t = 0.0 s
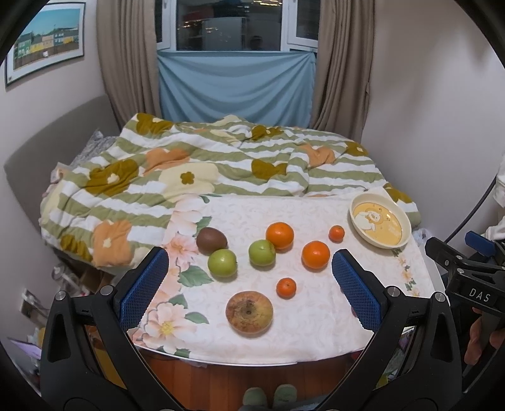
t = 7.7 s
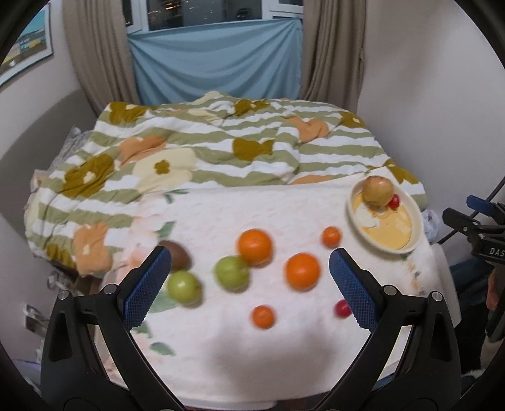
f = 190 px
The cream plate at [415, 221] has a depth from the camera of 32 centimetres.
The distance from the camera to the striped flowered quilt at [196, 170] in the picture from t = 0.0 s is 86 centimetres.
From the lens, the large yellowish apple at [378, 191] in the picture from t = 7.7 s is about 33 centimetres away.
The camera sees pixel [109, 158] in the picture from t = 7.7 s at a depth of 75 centimetres.
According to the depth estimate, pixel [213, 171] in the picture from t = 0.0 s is 87 centimetres from the camera.
